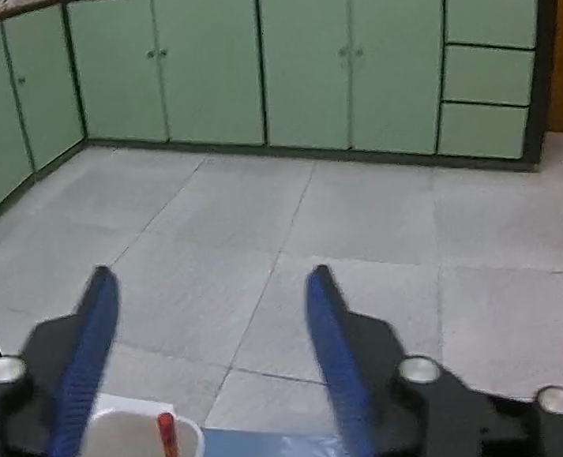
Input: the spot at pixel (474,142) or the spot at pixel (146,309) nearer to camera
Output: The spot at pixel (146,309).
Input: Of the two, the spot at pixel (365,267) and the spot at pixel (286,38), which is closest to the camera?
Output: The spot at pixel (365,267).
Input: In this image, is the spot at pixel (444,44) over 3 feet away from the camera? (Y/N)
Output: Y.
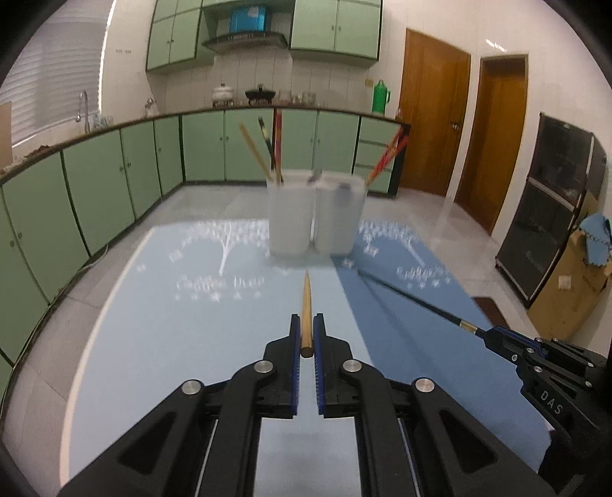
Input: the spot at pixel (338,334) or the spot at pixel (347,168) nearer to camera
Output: The spot at pixel (338,334).
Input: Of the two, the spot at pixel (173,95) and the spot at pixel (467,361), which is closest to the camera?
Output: The spot at pixel (467,361).
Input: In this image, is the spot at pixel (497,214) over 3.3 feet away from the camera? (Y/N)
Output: Y.
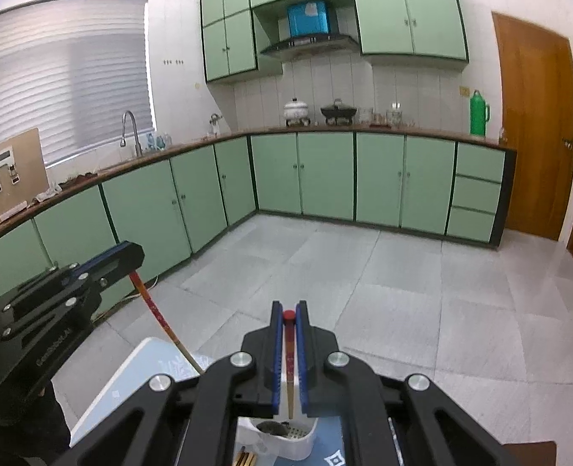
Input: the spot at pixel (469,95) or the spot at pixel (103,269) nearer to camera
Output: The spot at pixel (103,269).
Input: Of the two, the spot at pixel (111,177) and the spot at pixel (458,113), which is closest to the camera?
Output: The spot at pixel (111,177).
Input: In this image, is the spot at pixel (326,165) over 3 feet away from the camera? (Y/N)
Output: Y.
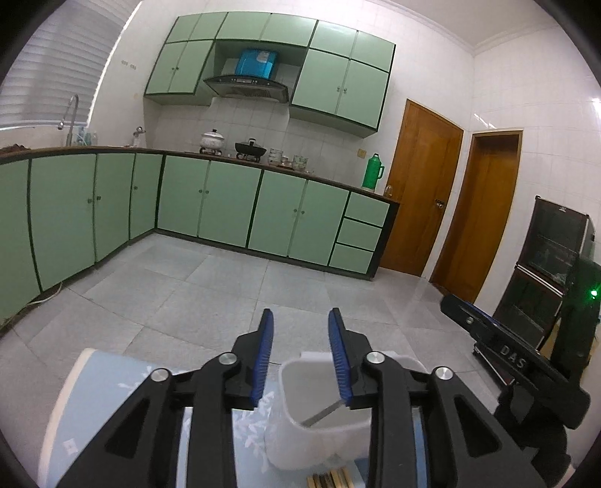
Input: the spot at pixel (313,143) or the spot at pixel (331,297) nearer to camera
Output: The spot at pixel (331,297).
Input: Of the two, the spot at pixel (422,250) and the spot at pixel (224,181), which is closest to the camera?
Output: The spot at pixel (224,181).
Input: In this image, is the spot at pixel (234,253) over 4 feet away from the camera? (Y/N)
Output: Y.
